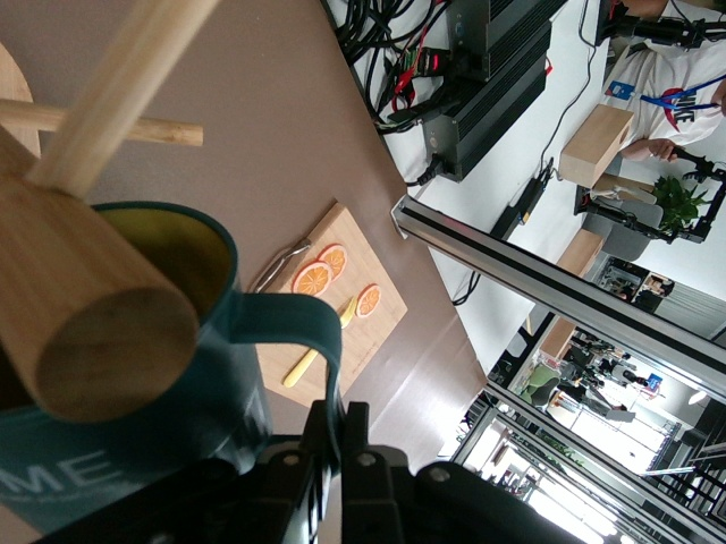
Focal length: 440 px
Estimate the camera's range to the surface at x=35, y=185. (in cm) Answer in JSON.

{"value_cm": 8.3}

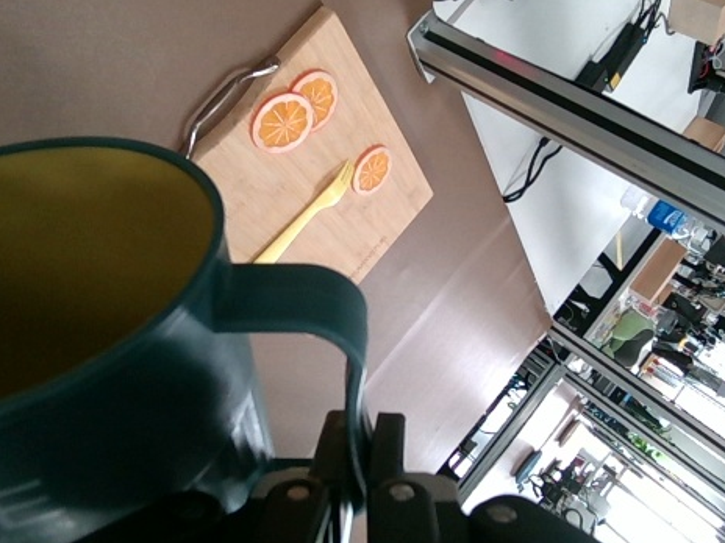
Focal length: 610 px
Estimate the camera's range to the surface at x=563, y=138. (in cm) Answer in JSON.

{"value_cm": 51.7}

